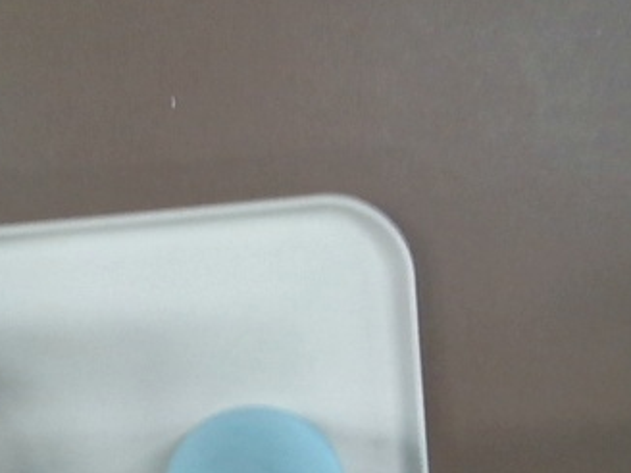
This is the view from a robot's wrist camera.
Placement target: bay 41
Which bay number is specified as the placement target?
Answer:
Bay 41.
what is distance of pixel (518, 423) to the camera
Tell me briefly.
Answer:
Somewhere near 12.3 inches.
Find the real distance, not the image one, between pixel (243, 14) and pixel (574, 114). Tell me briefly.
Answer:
Estimated: 5.4 inches.
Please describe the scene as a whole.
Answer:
The photograph shows a plain brown surface with a pale, tray-like item with a rounded corner at the lower left. A light blue rounded object rests within it and is cut off by the bottom edge of the frame. The image is somewhat blurred.
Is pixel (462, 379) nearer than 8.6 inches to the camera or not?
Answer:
no
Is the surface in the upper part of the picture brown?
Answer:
Yes, it is brown.
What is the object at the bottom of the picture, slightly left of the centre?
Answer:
It is a light blue object with a rounded edge, only partly in view.
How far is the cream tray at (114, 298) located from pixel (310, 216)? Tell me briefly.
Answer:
Estimated: 3.4 inches.
